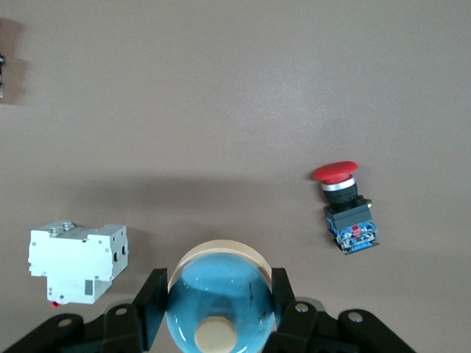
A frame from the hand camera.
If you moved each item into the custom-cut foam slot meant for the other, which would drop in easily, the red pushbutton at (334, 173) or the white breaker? the red pushbutton
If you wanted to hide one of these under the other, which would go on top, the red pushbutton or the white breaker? the white breaker
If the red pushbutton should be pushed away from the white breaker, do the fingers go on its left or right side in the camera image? left
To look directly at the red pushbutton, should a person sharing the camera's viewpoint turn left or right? right
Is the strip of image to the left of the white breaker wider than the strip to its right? no
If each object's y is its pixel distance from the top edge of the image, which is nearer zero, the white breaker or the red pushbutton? the red pushbutton
